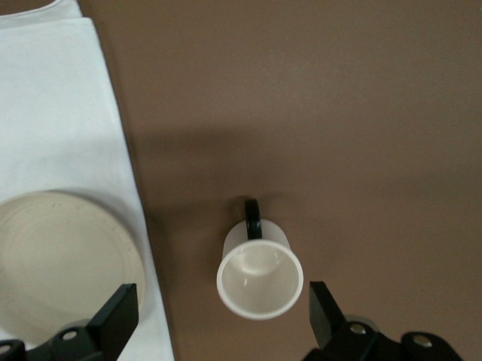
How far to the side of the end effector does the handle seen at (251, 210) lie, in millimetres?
23 right
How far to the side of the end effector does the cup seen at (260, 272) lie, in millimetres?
37 right
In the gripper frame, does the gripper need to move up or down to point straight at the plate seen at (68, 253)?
down
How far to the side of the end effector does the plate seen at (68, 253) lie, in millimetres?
223 left
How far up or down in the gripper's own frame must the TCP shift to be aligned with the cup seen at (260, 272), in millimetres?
91 down
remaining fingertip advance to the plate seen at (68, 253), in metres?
0.223
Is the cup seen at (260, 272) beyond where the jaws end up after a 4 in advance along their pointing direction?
yes
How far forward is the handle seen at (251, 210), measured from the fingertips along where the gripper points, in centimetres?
18.9
